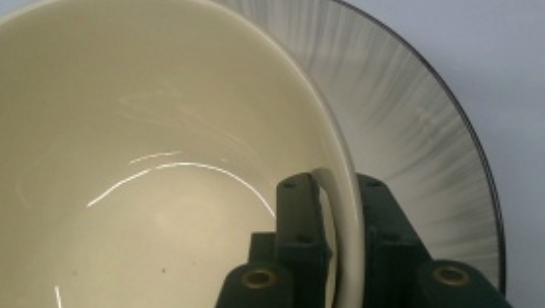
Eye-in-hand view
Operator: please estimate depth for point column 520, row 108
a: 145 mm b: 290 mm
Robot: a
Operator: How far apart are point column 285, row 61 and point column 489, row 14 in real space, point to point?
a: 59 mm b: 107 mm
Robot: b
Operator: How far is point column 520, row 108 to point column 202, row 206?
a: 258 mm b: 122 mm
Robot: b
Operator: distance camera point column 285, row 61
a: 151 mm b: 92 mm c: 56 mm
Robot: b
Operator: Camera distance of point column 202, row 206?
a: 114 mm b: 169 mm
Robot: b
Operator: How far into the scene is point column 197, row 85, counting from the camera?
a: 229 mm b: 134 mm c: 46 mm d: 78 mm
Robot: b
